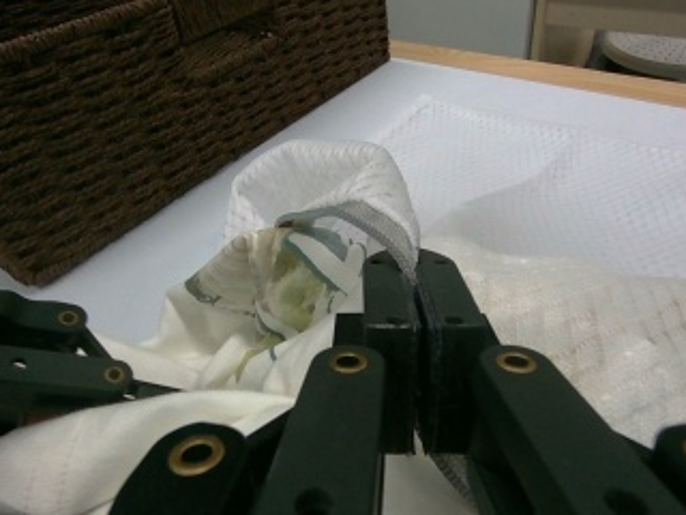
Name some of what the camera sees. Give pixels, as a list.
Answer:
- mesh bag [384, 228]

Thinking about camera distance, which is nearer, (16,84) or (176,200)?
(16,84)

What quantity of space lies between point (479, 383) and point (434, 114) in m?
0.331

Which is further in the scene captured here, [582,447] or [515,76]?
[515,76]

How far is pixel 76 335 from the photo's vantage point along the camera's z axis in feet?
0.496

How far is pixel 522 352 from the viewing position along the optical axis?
7.1 cm

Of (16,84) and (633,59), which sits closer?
(16,84)

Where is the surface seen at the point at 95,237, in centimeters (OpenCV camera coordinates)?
(-15.2, -1.3, 29.3)

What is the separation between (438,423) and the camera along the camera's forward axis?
0.080 metres

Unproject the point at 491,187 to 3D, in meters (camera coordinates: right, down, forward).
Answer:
(0.094, -0.044, 0.288)

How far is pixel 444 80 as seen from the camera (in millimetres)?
413

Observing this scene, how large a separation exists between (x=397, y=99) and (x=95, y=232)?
0.255 meters

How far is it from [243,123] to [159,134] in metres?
0.067

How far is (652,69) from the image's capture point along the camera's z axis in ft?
4.882

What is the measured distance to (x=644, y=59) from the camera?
4.879ft

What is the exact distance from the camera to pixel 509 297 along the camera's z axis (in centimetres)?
17.2

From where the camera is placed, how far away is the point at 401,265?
0.349ft

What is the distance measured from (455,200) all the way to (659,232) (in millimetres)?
111
